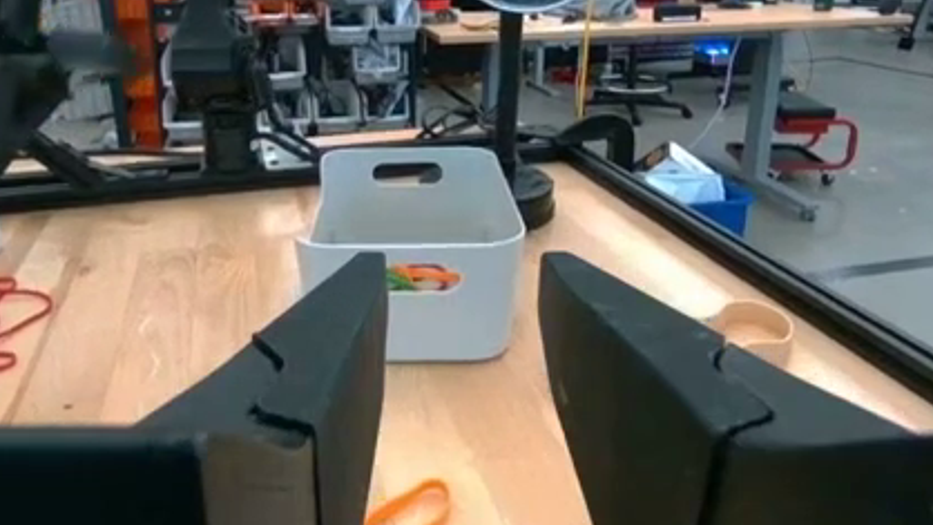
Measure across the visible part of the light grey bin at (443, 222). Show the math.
Actual size ≈ 12.6 cm
Edges: (297, 254), (518, 254)
Size in pixels = 518 - 297 = 221 px
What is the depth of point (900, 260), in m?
2.387
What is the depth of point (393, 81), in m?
2.420
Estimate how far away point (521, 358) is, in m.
0.443
